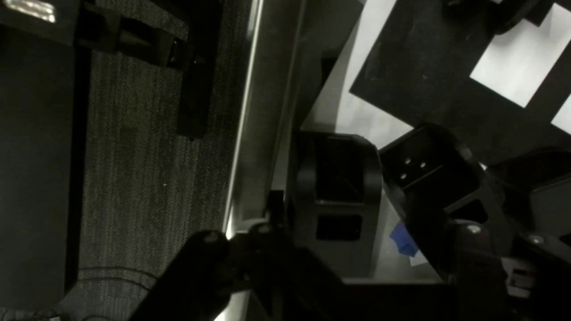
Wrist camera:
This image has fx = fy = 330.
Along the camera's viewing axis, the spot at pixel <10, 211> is 19 centimetres out.
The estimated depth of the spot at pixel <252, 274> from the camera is 12 centimetres.
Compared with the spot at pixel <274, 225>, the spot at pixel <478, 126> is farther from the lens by 8 centimetres.
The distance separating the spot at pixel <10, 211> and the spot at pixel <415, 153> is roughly 24 centimetres.
